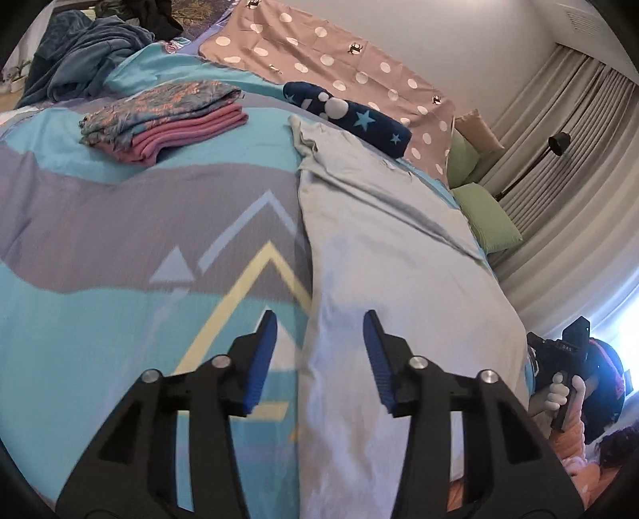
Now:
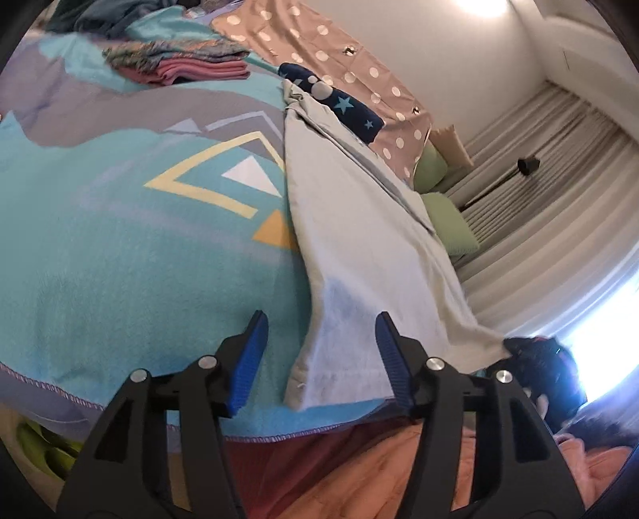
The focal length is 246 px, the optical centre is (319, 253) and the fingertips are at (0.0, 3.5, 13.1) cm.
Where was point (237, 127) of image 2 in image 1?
[239, 248]
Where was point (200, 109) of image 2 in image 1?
[188, 220]
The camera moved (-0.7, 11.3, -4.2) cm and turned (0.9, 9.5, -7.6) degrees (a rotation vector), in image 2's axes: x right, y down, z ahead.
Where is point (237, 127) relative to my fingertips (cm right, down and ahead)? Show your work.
Same point in image 1: (239, 248)
Lens distortion: too large to triangulate
Depth by eye ≈ 21.0 cm
Right of the camera ≈ -8.1 cm
Down from the camera ≈ -12.4 cm
Offset = (right, down, depth) - fingertips = (-8.1, -12.4, 21.0) - (0.0, 3.5, 13.1) = (-8.1, -15.9, 7.9) cm
Would closing now pinch that exact spot? no
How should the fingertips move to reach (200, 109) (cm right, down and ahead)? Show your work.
Same point in image 1: (188, 220)
Lens distortion: too large to triangulate
Depth by eye ≈ 20.7 cm
Right of the camera ≈ -12.7 cm
Down from the camera ≈ -15.4 cm
Offset = (right, down, depth) - fingertips = (-12.7, -15.4, 20.7) - (0.0, 3.5, 13.1) = (-12.7, -18.9, 7.6) cm
Would closing now pinch that exact spot? no
